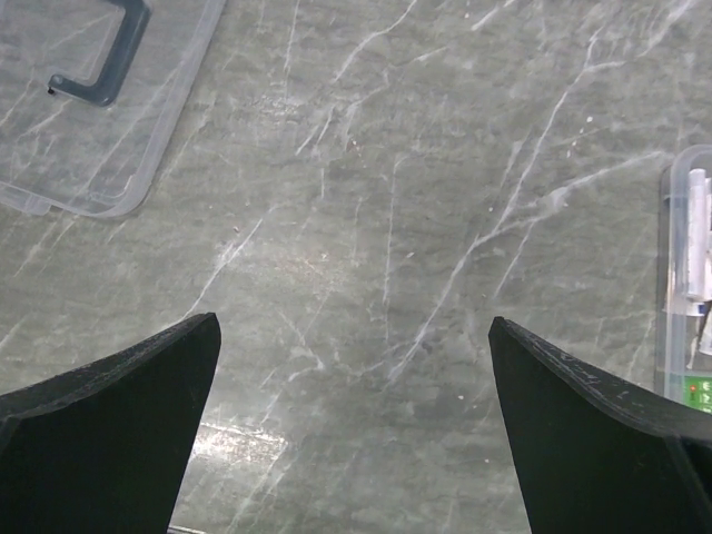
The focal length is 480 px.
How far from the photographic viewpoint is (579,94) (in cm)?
32.7

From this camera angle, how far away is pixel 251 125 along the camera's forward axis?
0.323 meters

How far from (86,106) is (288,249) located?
6.51 inches

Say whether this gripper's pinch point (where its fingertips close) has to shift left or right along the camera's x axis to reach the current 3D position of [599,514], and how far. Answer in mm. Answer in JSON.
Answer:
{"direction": "right", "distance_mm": 41}

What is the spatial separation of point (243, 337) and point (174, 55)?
195 mm

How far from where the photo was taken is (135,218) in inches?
12.51

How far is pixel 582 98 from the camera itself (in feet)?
1.071

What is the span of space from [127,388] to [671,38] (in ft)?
1.321

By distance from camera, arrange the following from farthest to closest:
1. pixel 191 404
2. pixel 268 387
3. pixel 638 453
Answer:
1. pixel 268 387
2. pixel 191 404
3. pixel 638 453

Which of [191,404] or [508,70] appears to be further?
[508,70]

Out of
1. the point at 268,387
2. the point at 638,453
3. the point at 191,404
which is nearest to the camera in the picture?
the point at 638,453

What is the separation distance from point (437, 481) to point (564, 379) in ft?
0.802

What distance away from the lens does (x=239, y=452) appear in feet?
1.008

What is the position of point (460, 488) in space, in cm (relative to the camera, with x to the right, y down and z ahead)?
(6.7, 14.4, 30.6)

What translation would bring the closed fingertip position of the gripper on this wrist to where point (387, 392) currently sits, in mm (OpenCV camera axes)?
(22, 63, 161)

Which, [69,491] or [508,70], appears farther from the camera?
[508,70]

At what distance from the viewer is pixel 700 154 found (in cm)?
29.6

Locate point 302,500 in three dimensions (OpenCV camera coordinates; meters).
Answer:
(-0.034, 0.149, 0.306)

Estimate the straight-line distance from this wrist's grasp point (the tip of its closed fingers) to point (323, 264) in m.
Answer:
0.170

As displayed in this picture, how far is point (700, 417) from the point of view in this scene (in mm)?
73

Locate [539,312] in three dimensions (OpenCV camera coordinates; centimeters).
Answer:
(12.2, 3.0, 31.5)

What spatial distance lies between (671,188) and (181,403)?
1.053 feet

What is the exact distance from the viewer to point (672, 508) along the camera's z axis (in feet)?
0.193

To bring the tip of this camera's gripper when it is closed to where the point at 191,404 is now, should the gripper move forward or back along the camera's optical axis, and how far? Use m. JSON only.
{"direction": "back", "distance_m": 0.020}

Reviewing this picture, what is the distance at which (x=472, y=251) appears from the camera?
1.043ft

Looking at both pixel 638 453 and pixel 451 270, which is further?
pixel 451 270

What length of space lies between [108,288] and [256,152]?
0.427ft
